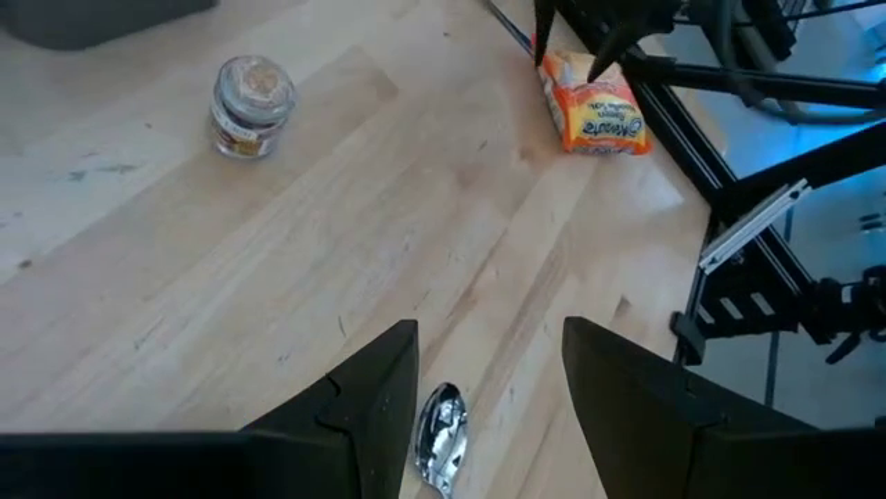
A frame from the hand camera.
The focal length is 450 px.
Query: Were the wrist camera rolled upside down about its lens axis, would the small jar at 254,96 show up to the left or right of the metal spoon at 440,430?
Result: right
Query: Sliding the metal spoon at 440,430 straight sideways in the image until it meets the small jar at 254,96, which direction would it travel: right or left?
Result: left
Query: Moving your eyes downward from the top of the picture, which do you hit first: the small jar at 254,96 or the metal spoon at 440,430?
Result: the small jar
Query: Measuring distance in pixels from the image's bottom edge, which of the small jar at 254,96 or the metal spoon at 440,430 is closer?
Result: the metal spoon
